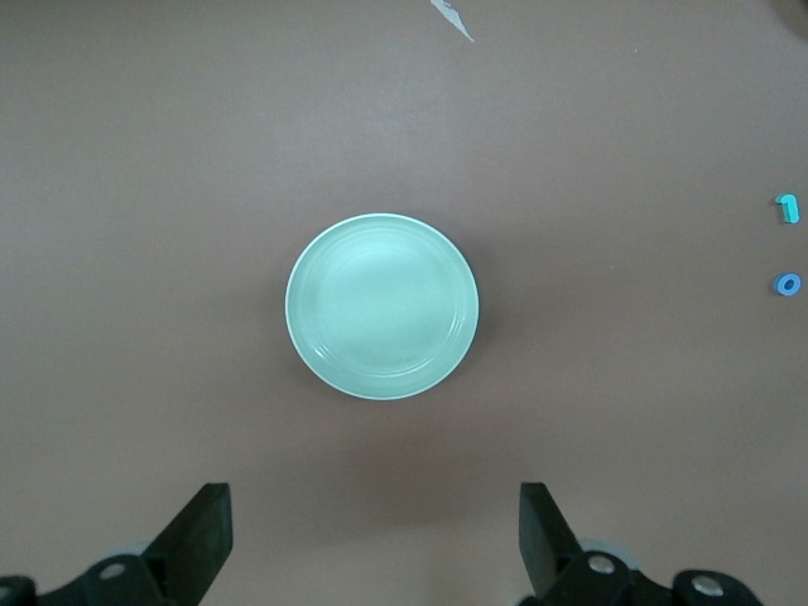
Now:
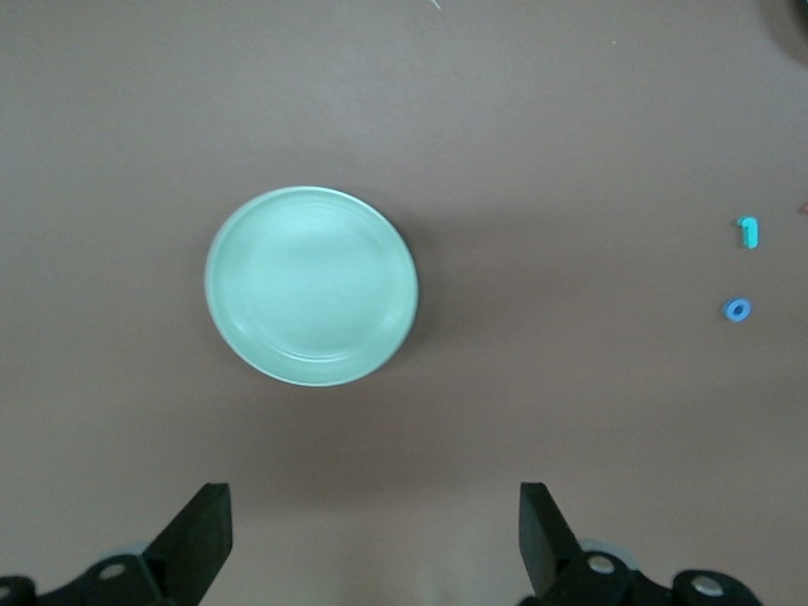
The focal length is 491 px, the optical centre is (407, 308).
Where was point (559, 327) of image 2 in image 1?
[615, 319]
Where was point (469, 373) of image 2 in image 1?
[533, 372]
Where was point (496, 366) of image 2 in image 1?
[559, 363]
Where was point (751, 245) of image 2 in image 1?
[793, 220]
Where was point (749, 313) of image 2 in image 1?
[800, 287]
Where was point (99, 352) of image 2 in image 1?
[190, 388]
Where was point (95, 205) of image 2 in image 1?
[181, 253]
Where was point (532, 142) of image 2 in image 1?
[570, 150]
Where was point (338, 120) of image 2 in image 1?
[392, 152]
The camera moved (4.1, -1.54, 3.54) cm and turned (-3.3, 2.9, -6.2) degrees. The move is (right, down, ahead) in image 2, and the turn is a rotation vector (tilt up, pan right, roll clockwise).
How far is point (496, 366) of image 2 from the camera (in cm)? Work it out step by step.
Match in image 1: (559, 363)
Lens distortion: small
Without the rotation = (559, 363) rotated by (3.3, -2.9, 6.2) degrees = (526, 348)
Shift in x = 526 − 496 = 30 px
Pixels from centre = 526 − 407 = 119 px
Depth = (focal length × move right − pixels from centre × move ahead) ÷ shift = (491 × 4.1 − 119 × 3.54) ÷ 30 = (2013.1 − 421.26) ÷ 30 = 1591.84 ÷ 30 = 53.1 cm
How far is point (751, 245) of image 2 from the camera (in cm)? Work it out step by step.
Match in image 1: (793, 220)
Lens distortion: small
Without the rotation = (793, 220) rotated by (3.3, -2.9, 6.2) degrees = (766, 234)
Shift in x = 766 − 751 = 15 px
Pixels from centre = 766 − 407 = 359 px
Depth = (focal length × move right − pixels from centre × move ahead) ÷ shift = (491 × 4.1 − 359 × 3.54) ÷ 15 = (2013.1 − 1270.86) ÷ 15 = 742.24 ÷ 15 = 49.5 cm
